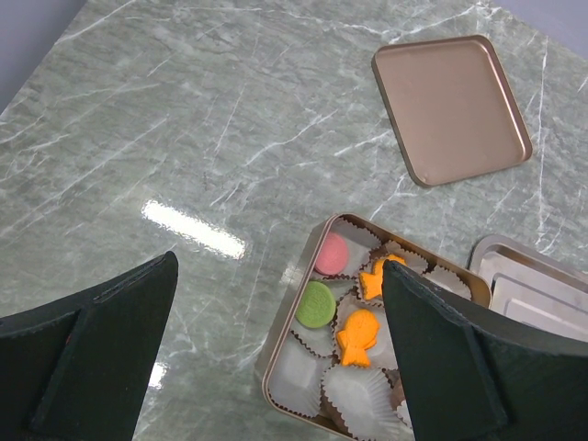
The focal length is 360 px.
Query: Could you estimate how far the green cookie is from the gripper's fingertips in each direction? Please give signed x, y, z in cm, where the axes are x right, y up, z backward.
Result: (2.9, -6.3, -19.3)
Query: With x right, y up, z backward as the camera axes, give the position of the brown tin lid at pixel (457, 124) relative to the gripper's fingertips in cm.
Result: (21.7, 14.3, -30.6)
